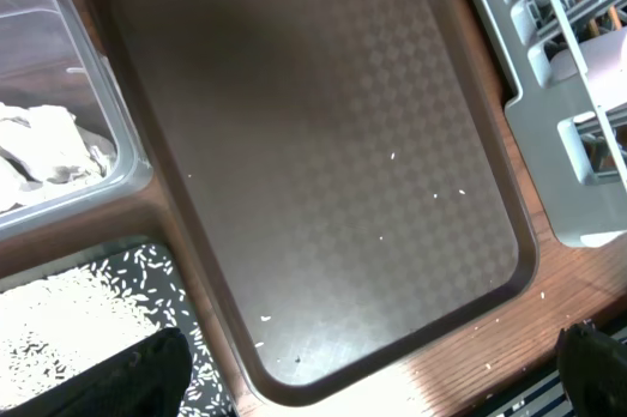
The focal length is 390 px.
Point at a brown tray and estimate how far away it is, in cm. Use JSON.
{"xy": [305, 98], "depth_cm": 34.7}
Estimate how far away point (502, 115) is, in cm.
40.4
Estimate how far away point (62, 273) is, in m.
0.291
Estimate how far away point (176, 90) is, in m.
0.319
